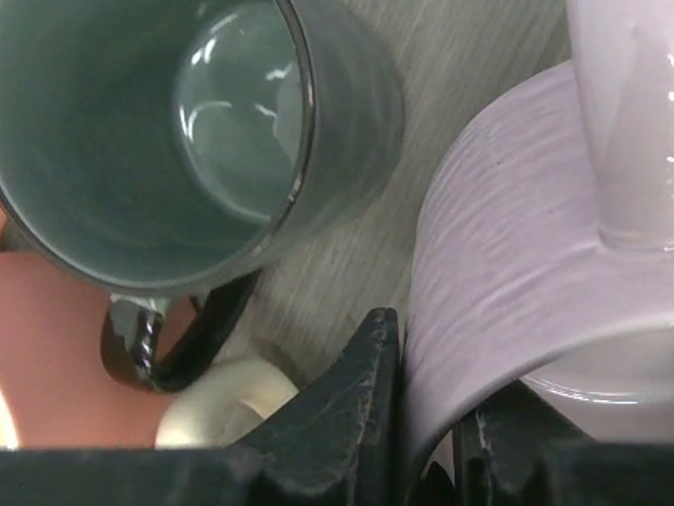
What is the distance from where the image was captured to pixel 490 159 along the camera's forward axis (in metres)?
0.120

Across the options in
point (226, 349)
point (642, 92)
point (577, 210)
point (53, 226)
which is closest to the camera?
point (642, 92)

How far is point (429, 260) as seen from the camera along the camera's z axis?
0.386ft

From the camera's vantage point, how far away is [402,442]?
3.96 inches

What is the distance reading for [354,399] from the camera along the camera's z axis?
0.321 ft

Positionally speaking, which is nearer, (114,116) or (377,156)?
(377,156)

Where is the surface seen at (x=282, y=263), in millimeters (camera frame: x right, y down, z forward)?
(-19, 4, 256)

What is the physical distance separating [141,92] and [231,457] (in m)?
0.211

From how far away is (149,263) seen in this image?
7.37 inches

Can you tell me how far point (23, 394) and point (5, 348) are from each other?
0.039 ft

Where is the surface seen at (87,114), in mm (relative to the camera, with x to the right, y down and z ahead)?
(-70, -39, 209)

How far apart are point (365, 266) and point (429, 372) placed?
0.147 meters

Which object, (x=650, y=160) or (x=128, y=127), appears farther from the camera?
(x=128, y=127)

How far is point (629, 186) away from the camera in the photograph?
3.06 inches

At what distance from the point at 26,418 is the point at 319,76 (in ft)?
0.348

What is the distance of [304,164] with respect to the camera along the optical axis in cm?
15.2

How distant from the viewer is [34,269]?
21.0 cm

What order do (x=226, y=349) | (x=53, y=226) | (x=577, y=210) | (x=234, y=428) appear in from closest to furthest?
(x=577, y=210) < (x=53, y=226) < (x=234, y=428) < (x=226, y=349)

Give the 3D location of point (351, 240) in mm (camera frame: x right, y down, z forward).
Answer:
(6, -4, 246)

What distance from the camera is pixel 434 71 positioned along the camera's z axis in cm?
22.6

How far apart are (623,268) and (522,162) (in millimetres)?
33

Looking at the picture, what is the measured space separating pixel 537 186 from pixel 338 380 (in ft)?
0.139
